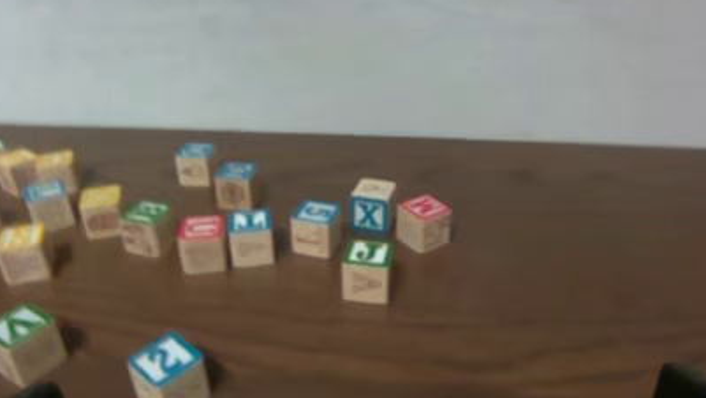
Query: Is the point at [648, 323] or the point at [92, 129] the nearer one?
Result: point at [648, 323]
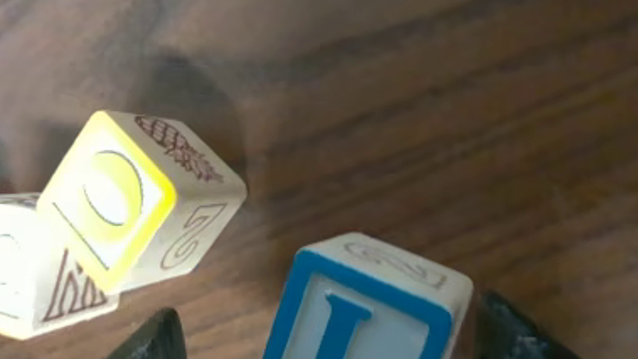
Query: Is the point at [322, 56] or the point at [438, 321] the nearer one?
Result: point at [438, 321]
